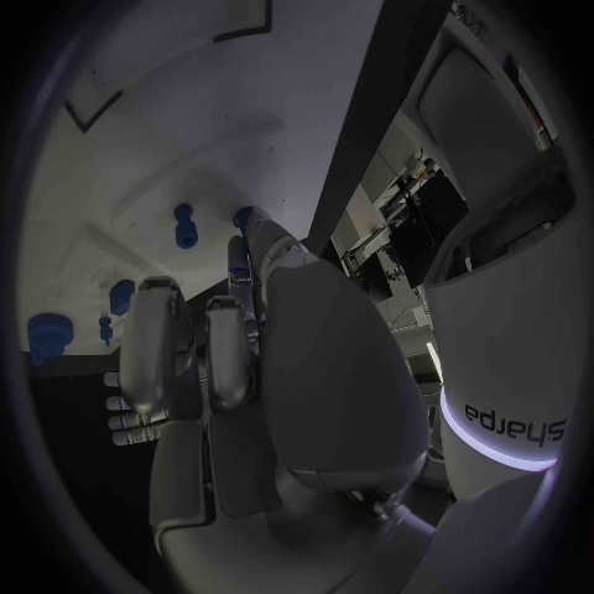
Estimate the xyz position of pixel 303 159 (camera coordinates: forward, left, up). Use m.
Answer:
(0.112, -0.009, 0.085)

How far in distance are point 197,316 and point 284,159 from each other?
0.25 m

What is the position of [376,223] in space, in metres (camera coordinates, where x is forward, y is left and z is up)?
(1.300, -0.737, 0.513)

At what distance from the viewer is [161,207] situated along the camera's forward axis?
0.251 feet

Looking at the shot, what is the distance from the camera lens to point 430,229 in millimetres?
751

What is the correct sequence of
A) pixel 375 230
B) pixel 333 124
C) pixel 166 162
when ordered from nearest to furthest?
pixel 166 162, pixel 333 124, pixel 375 230

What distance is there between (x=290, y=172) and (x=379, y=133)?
0.320 feet

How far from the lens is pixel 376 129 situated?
0.369ft

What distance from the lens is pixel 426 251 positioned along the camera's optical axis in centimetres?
79.5

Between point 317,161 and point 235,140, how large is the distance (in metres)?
0.07

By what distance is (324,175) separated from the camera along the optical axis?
14.2 cm

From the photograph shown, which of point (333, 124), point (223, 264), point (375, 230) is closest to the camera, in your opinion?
point (333, 124)

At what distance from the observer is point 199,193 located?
8.7cm

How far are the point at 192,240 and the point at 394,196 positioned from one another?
116.0 cm

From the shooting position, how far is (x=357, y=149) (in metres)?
0.13

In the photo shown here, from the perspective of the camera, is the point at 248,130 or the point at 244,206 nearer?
the point at 248,130

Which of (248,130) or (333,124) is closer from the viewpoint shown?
(248,130)

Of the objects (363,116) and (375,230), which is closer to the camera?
(363,116)

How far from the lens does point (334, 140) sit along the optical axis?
108 millimetres

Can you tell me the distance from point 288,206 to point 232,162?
8.0 centimetres

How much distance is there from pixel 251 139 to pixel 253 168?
0.02m

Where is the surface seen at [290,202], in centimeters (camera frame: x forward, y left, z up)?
(15.1, 0.2, 7.3)

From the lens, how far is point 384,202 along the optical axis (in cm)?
91.7
